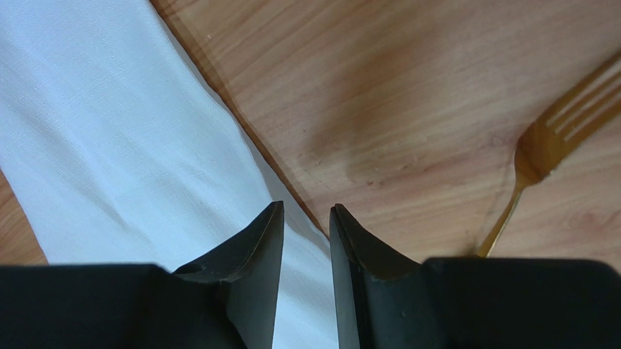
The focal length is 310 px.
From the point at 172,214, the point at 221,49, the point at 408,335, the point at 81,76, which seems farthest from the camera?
the point at 172,214

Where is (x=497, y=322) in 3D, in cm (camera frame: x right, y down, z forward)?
(1.9, 1.4, 3.0)

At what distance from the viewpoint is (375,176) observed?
0.158 m

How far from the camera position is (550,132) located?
123 millimetres

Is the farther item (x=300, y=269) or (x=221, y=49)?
(x=300, y=269)

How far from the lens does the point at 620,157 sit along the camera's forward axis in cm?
12.5

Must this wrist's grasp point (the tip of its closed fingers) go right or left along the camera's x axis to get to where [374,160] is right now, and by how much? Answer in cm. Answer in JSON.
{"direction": "right", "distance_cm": 3.4}

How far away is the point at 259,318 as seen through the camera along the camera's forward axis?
8.1 centimetres

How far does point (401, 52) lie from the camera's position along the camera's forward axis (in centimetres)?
12.6

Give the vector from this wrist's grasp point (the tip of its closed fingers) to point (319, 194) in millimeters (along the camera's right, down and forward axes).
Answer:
(8, -5, 23)

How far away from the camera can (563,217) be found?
143mm

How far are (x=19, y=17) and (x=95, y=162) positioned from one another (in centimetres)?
8.6

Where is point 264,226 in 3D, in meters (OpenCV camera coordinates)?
(-0.015, 0.018, 0.109)

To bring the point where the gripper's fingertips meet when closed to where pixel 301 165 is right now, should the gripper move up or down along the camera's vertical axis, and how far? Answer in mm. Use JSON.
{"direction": "up", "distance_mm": 22}

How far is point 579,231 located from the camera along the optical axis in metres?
0.145

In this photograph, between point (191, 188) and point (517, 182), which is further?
point (191, 188)

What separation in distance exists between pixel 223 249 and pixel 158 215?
0.498 feet

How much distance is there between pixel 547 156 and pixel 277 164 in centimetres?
12.2

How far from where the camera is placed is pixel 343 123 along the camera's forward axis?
14.8cm

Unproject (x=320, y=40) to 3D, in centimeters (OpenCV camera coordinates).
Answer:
(0.6, -5.6, 13.2)

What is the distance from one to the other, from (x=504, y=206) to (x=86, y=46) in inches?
8.90

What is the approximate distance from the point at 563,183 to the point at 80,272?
17.1 cm

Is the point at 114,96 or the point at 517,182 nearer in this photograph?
the point at 517,182

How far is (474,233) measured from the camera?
16.0 cm

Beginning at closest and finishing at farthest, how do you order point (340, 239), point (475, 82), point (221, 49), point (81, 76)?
point (340, 239) → point (475, 82) → point (221, 49) → point (81, 76)

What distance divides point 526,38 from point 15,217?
1.249 feet

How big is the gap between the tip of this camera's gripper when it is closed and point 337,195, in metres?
0.027
